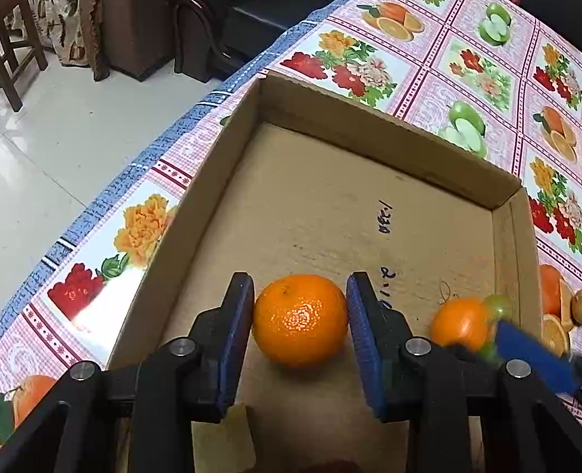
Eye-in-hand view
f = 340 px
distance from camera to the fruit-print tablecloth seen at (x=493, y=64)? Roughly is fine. around 33 cm
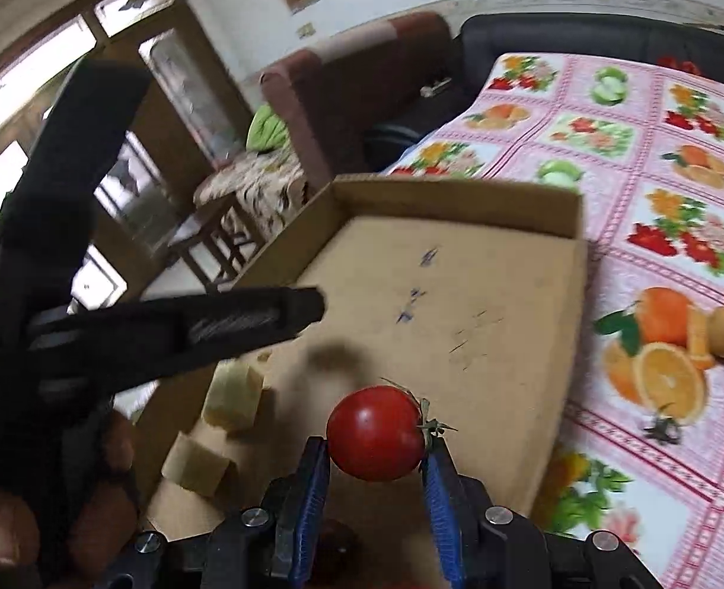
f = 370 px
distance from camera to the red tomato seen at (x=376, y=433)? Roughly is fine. around 10 cm
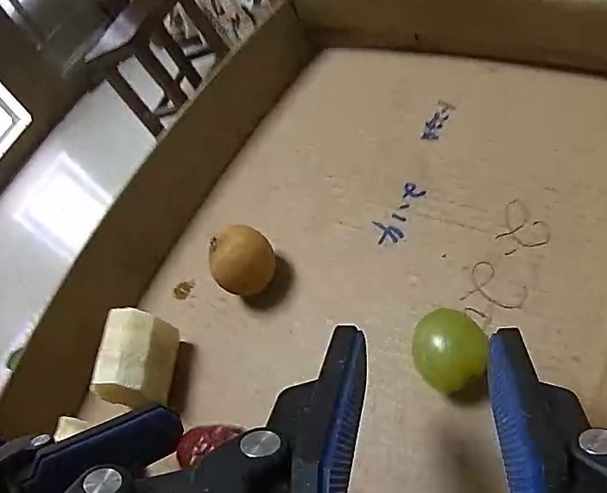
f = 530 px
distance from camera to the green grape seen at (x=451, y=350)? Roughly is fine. around 14 cm
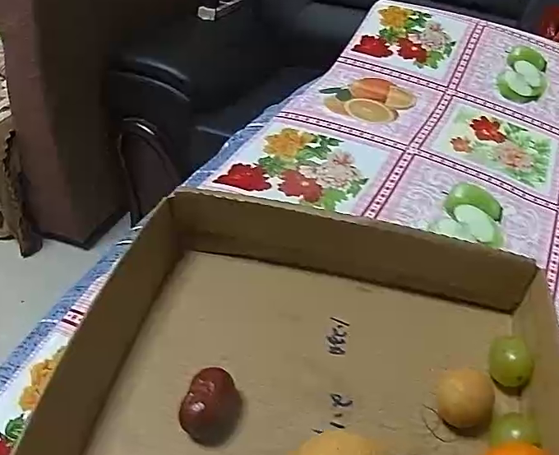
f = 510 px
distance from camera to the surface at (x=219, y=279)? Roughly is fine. around 27 cm
